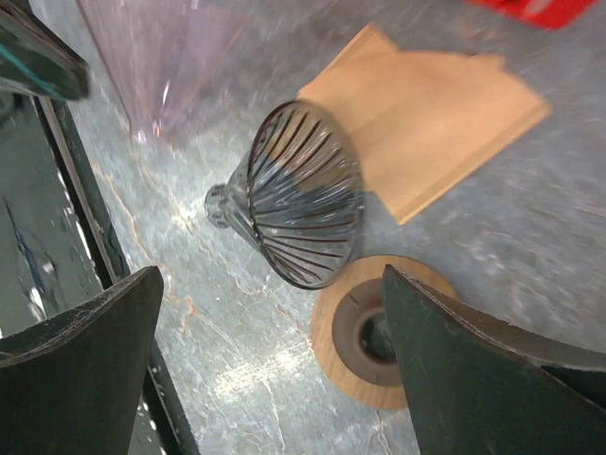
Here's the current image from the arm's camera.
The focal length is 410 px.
Is it the case that the point at [306, 411] lies farther from the camera than the point at [61, 205]? Answer yes or no.
Answer:
no
Does the point at [285, 178] sit beyond the 12 cm mark from the camera? Answer yes or no.
Answer:
yes
Compare the depth of the point at [182, 375] and the point at [581, 340]. Which is farther? Tell me briefly.
Answer:
The more distant is the point at [182, 375].
Taking depth into account, what's the distance between the point at [285, 178] and the point at [131, 104]? Tell me briefly.
Answer:
Estimated: 14.6 cm.
